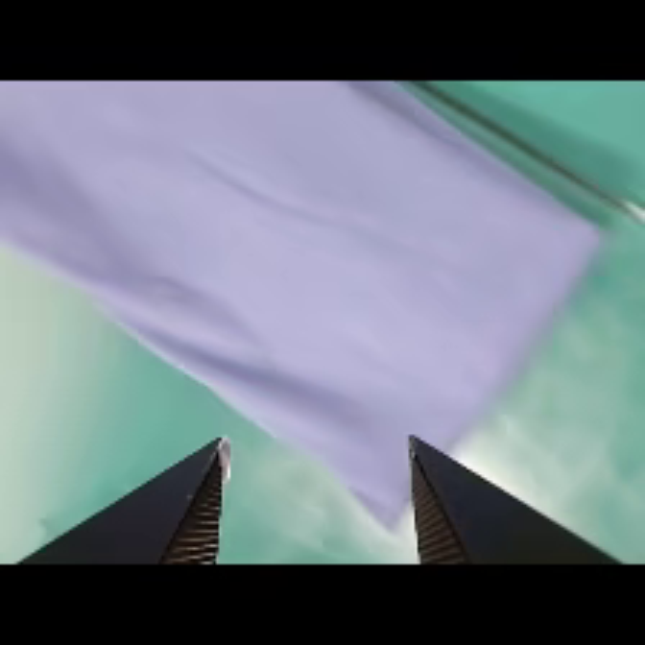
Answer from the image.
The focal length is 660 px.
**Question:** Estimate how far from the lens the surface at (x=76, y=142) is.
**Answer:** 427 mm

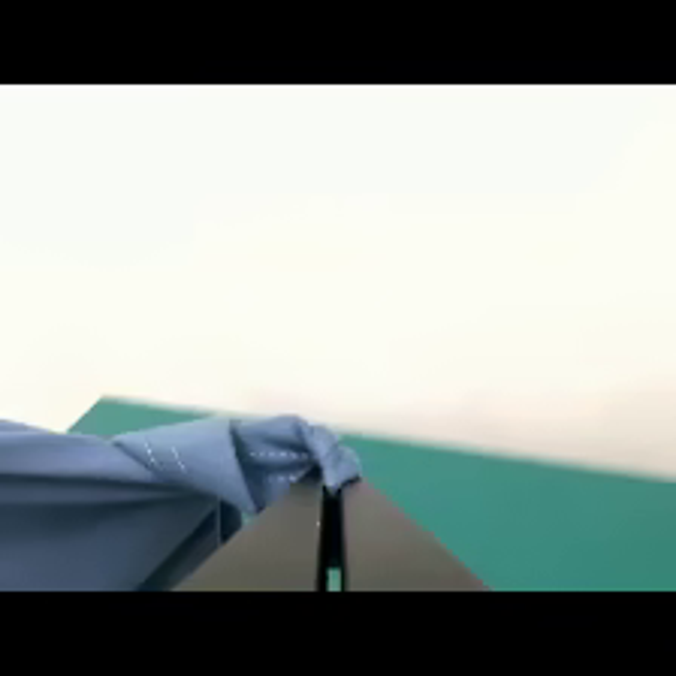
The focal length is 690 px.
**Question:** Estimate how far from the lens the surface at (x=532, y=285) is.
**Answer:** 676 mm

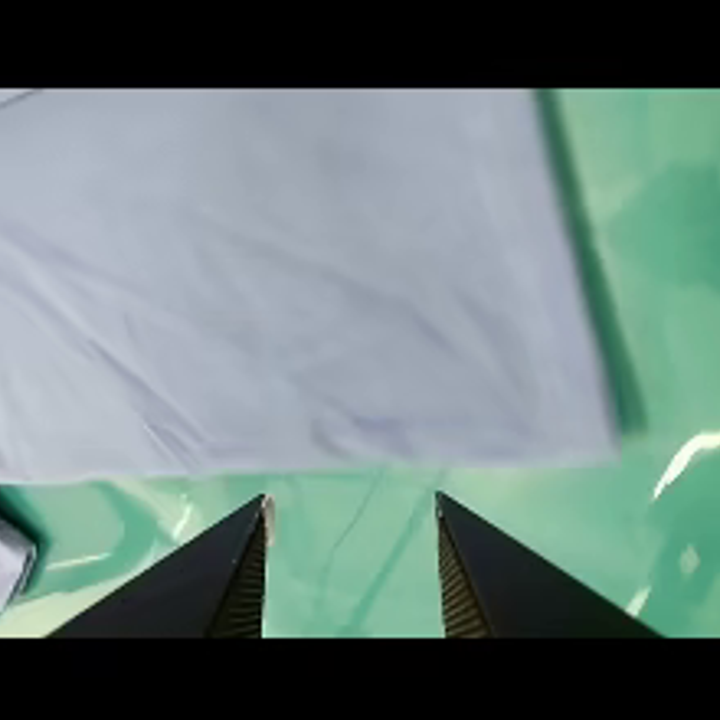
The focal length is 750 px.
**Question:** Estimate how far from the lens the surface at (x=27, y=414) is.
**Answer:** 394 mm

